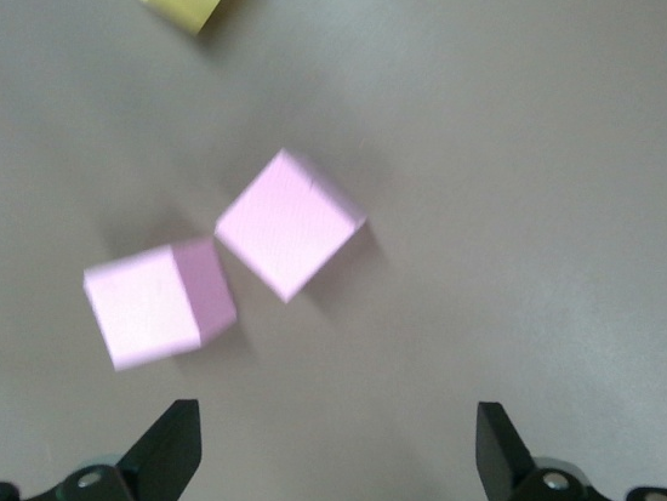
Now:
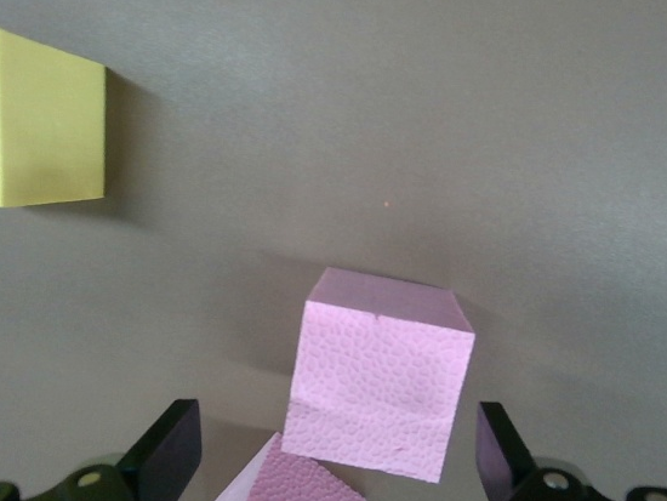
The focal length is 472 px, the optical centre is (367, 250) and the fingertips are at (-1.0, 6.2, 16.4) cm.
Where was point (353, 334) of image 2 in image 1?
[293, 187]
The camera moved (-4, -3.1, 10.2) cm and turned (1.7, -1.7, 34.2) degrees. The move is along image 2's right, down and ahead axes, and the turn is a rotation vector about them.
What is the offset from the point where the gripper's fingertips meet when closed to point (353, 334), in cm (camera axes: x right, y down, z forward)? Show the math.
Match in image 1: (293, 187)
Lens distortion: small
With the camera's turn undone = (293, 187) rotated by (-1.7, 1.7, -34.2) degrees = (288, 249)
Shift in y = 249 - 334 = -85 px
Pixels from centre = 249 - 250 = -1 px
Depth = (focal length * move down - pixels from centre * move ahead) / shift = (472 * (-3.1) - (-1) * 10.2) / (-85) = (-1463.2 - (-10.2)) / (-85) = -1453 / (-85) = 17.1 cm
Right of the camera = (x - centre x) * depth / focal length = (353 - 367) * 17.1 / 472 = -0.5 cm
Down from the camera = (y - centre y) * depth / focal length = (334 - 250) * 17.1 / 472 = 3.0 cm
From the fingertips = (right, down, depth) - fingertips = (-0.5, 3.0, 17.1) - (-1.0, 6.2, 16.4) = (0.5, -3.2, 0.7) cm
Between the fingers? no
